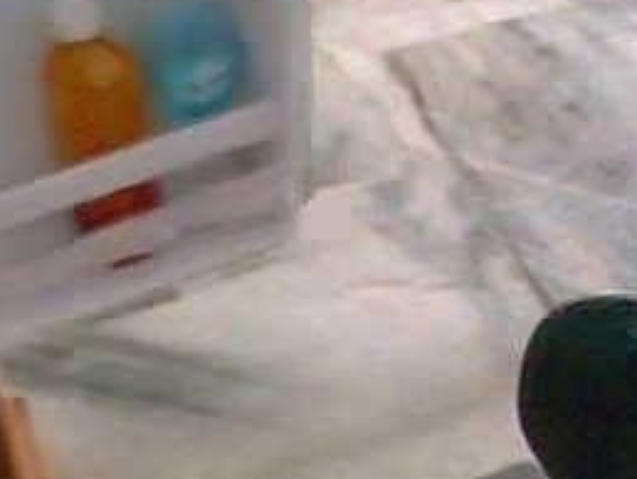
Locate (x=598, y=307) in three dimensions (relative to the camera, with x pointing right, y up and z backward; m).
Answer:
(0.027, -0.007, -0.104)

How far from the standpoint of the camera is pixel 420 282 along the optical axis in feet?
3.616

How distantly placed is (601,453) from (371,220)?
107.5cm

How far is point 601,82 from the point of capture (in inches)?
53.51

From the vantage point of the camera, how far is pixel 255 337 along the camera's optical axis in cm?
104.2

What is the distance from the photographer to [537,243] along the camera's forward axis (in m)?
1.149

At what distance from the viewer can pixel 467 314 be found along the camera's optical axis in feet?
3.521

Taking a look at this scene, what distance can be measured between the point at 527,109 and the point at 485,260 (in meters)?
0.277

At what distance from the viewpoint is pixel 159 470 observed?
3.043 feet

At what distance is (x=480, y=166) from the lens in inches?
48.81

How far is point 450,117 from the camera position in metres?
1.306

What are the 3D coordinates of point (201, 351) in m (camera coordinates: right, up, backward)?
(-0.122, -0.116, -1.026)

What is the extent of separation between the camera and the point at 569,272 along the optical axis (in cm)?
112.0

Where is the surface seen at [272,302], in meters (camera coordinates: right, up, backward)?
(-0.051, -0.068, -1.076)
